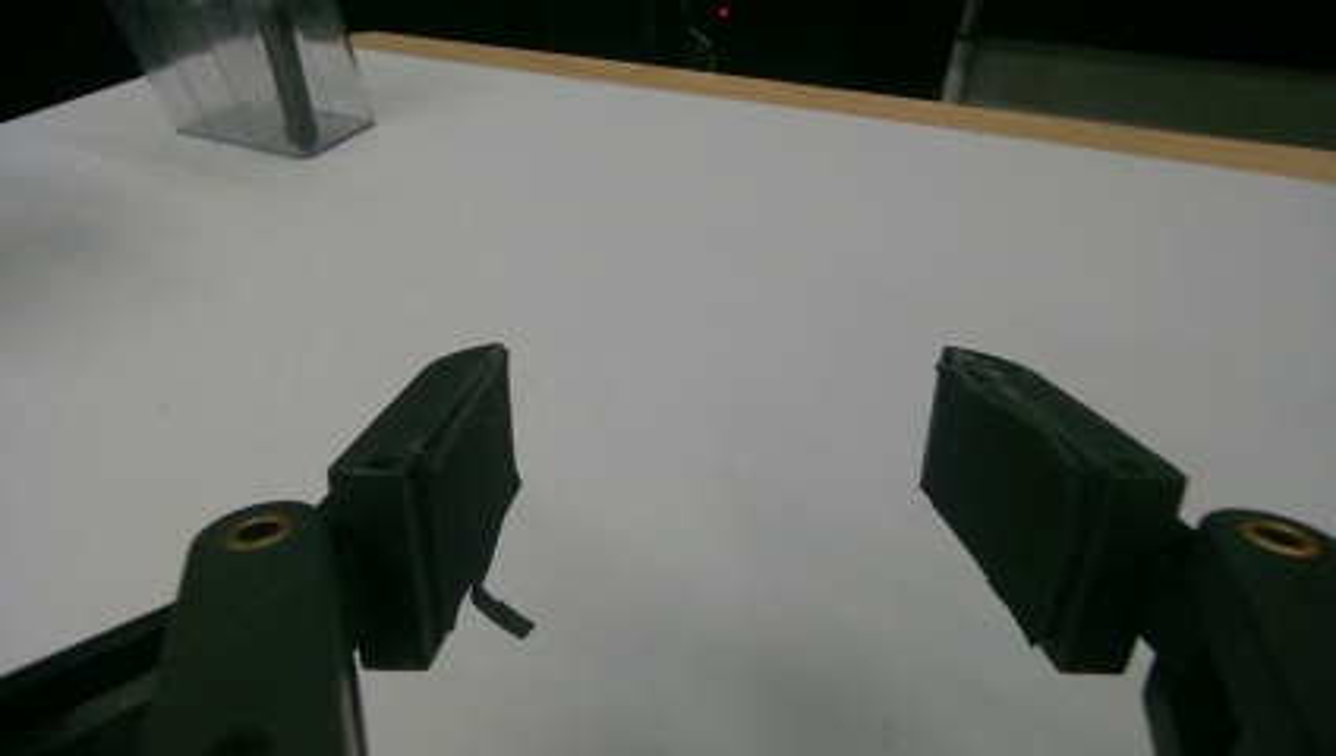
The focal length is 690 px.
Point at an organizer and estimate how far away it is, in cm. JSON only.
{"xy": [250, 74], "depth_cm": 36.8}
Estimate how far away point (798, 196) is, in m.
0.324
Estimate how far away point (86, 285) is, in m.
0.301
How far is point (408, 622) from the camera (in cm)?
7.4
